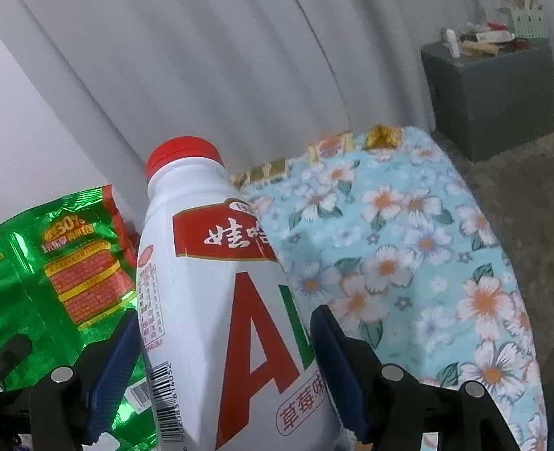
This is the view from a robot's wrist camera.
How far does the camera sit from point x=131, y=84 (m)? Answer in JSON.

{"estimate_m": 1.083}

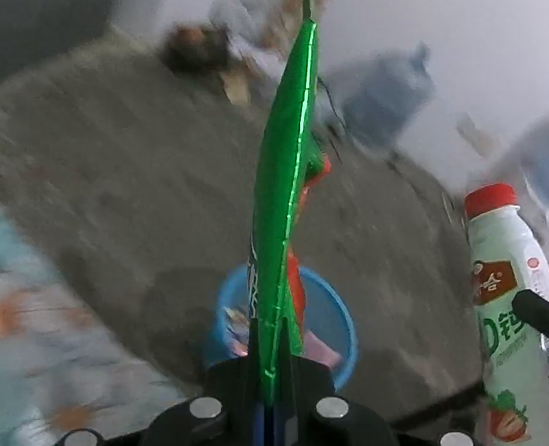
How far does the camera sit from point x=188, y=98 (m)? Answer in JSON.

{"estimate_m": 1.251}

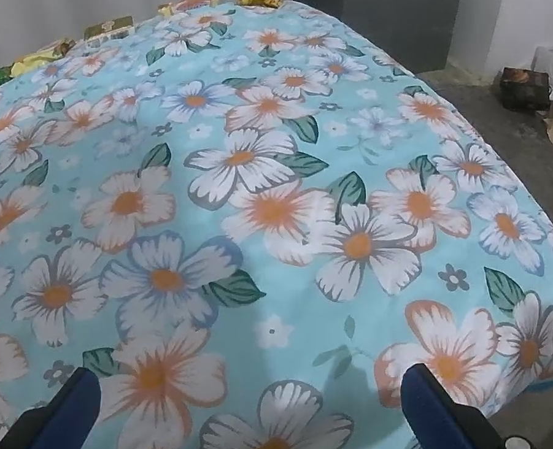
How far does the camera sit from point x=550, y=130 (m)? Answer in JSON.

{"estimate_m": 1.148}

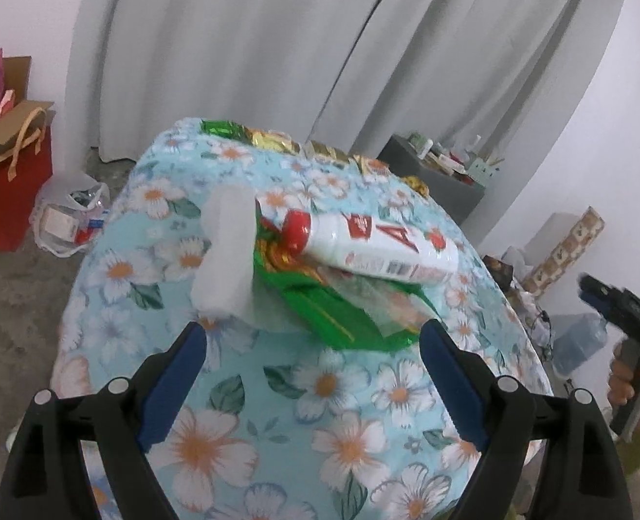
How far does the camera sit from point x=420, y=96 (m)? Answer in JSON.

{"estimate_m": 1.255}

